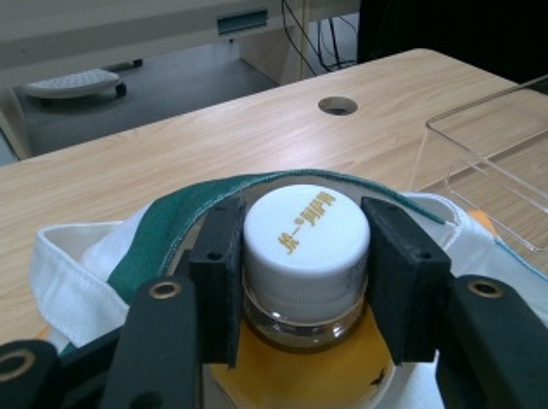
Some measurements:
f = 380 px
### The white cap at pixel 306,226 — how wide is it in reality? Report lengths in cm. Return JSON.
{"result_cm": 2.5}

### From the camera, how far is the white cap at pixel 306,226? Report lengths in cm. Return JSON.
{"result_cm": 8.3}

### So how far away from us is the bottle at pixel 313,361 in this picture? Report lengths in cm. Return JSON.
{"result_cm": 8.3}

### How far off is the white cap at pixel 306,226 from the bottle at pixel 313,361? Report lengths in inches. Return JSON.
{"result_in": 1.2}

